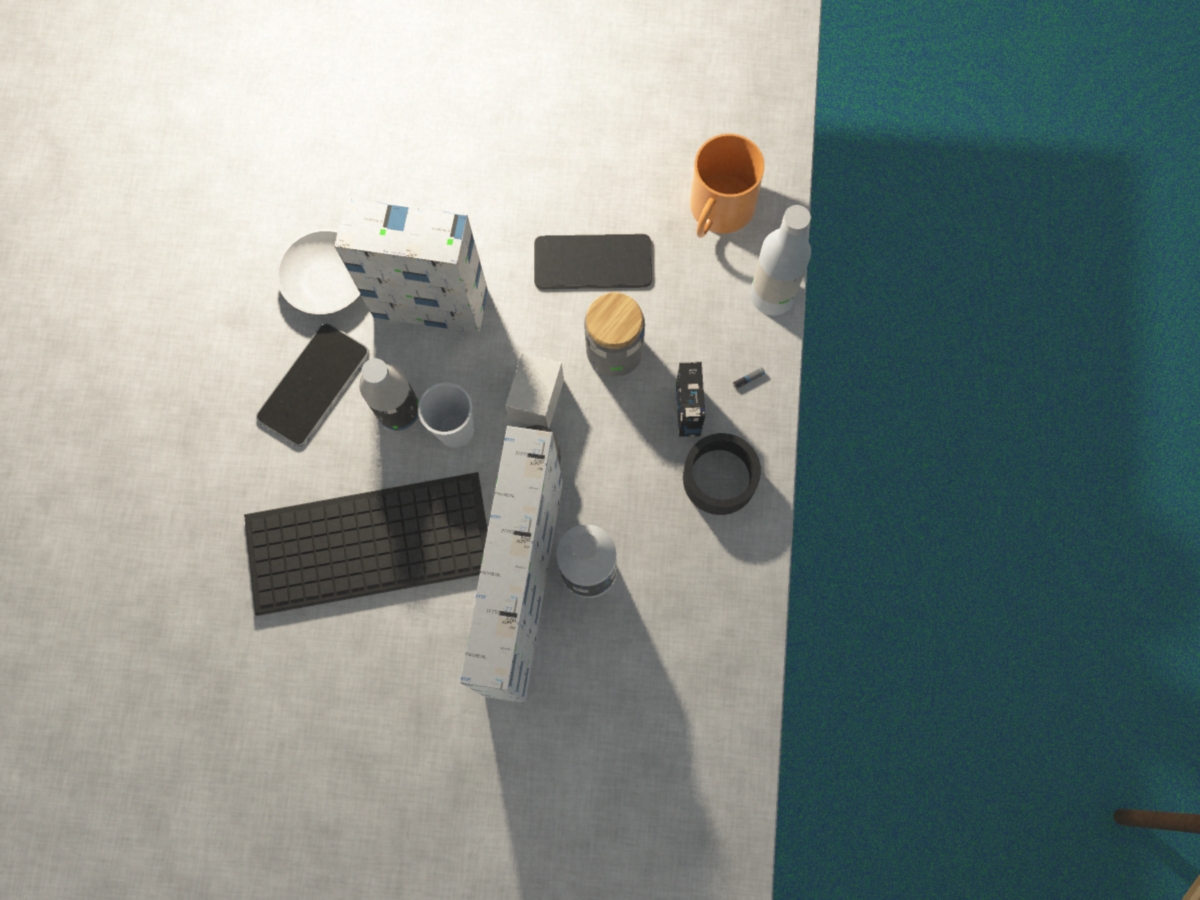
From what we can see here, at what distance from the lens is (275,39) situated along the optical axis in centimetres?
171.4

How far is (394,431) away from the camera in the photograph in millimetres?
1549

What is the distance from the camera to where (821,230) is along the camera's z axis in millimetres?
2328

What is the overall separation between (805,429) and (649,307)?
718 millimetres

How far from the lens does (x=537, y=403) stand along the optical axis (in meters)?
1.496

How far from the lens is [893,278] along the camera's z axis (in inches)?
90.52

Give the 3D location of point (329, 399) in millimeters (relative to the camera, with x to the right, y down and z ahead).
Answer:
(-353, -66, 1563)

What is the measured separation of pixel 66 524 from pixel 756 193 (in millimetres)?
984

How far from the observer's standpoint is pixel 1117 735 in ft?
6.798

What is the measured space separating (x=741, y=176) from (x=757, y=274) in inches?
7.33

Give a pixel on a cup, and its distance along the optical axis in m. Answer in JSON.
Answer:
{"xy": [447, 414], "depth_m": 1.552}

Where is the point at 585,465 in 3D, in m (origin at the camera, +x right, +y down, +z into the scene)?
(-0.019, 0.020, 1.543)

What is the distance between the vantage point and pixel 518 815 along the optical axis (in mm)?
1432

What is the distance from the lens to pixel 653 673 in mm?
1473

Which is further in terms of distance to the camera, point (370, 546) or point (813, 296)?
point (813, 296)

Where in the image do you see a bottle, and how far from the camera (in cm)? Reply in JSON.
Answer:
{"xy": [587, 561], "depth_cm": 135.9}

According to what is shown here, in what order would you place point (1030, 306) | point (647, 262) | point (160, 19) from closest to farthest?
1. point (647, 262)
2. point (160, 19)
3. point (1030, 306)

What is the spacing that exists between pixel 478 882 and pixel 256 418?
646 mm

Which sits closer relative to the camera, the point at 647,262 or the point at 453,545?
the point at 453,545
